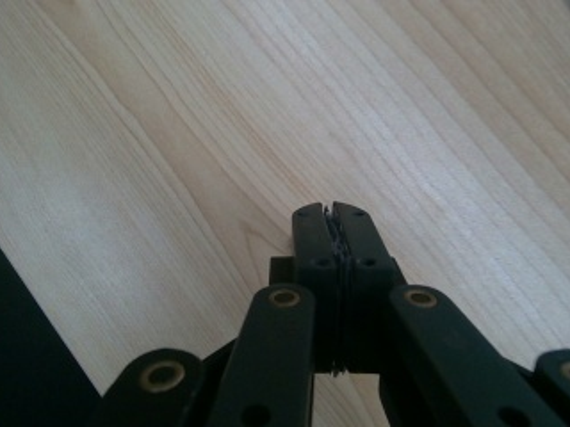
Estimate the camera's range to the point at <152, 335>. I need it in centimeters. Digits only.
17.7

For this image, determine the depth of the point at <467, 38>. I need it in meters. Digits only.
0.167

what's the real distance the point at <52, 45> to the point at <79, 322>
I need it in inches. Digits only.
5.3

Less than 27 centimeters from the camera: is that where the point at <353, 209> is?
Yes.

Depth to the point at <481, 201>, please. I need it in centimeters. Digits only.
16.3

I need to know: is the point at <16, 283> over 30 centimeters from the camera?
No.

